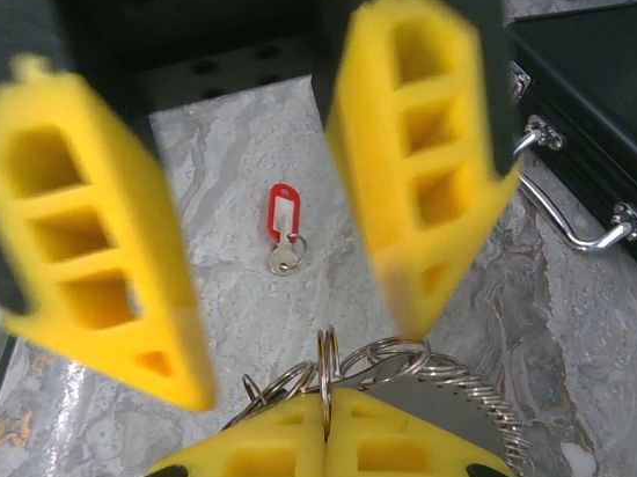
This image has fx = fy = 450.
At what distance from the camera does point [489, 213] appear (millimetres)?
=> 85mm.
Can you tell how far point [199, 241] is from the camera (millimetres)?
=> That's 280mm.
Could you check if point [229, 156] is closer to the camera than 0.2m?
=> No
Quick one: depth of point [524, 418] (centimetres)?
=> About 24.3cm.
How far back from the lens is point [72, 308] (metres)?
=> Maybe 0.074m.
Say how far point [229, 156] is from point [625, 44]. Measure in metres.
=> Around 0.343m, point to point.
